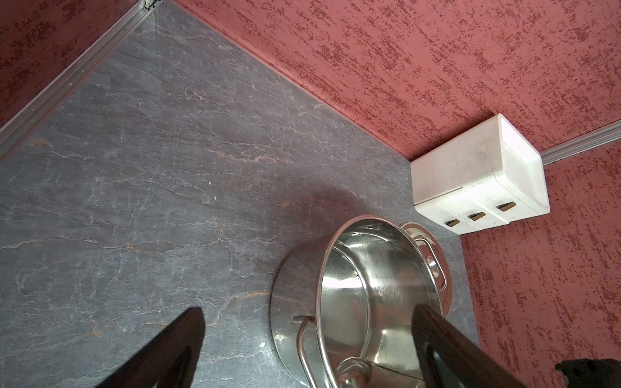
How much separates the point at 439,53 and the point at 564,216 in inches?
24.03

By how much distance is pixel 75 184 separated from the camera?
0.31 metres

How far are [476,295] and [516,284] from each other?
0.395 feet

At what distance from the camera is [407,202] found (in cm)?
71.9

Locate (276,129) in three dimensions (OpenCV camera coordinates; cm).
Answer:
(-7.7, -14.5, 53.7)

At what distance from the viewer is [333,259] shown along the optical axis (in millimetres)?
492

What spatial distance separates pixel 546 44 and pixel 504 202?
0.36 m

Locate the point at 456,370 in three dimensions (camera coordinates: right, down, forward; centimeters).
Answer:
(4.7, 5.2, 6.9)

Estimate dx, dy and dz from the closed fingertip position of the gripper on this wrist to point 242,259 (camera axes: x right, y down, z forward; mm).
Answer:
(-118, 62, 297)

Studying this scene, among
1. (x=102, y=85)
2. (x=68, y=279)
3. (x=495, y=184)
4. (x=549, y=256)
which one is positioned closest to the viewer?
(x=68, y=279)

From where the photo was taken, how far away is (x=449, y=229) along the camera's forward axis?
78.3 centimetres

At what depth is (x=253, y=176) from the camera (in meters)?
0.46

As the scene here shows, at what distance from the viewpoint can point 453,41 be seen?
20.12 inches

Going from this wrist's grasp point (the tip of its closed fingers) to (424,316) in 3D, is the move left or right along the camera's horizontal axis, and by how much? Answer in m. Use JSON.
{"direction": "right", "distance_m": 0.046}

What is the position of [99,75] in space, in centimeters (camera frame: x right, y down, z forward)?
(-35.7, -18.8, 37.3)

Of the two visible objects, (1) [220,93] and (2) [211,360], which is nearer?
(2) [211,360]

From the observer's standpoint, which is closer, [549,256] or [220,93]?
[220,93]

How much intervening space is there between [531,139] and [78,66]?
1174mm

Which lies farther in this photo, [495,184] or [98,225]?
[495,184]

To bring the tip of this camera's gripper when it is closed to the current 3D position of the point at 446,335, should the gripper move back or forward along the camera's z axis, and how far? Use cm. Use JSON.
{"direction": "back", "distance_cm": 2.1}

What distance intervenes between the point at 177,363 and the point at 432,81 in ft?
2.41

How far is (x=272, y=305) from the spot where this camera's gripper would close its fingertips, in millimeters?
322

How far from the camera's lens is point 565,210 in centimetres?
66.4

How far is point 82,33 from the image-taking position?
0.40m

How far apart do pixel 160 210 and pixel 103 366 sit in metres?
0.19

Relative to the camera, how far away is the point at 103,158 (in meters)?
0.34

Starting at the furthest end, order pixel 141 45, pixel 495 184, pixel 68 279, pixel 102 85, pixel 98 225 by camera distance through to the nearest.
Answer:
pixel 495 184
pixel 141 45
pixel 102 85
pixel 98 225
pixel 68 279
